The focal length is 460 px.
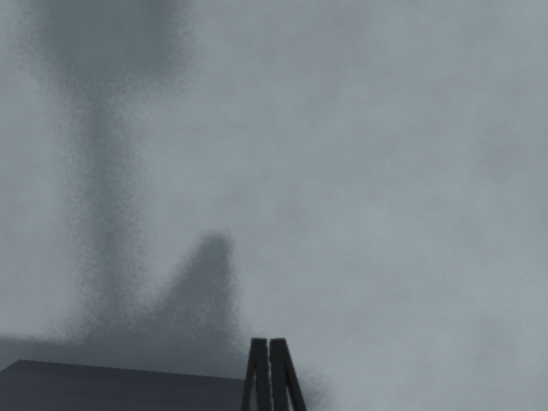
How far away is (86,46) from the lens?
0.193 m

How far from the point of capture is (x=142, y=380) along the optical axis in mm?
183

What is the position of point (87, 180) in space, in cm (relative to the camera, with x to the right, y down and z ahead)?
(-8.2, -1.1, 19.4)

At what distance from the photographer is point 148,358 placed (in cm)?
19.4

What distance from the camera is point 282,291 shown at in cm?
19.5

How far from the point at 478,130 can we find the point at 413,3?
0.059 meters

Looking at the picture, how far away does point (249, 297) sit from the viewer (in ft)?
0.639

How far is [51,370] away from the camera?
185 mm

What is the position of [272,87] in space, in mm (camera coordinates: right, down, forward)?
(-1, -50, 195)

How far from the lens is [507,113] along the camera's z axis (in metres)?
0.196

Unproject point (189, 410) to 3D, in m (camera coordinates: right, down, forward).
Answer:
(-0.030, 0.073, 0.162)

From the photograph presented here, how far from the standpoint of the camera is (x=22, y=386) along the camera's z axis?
167 millimetres

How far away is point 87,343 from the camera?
0.636 feet
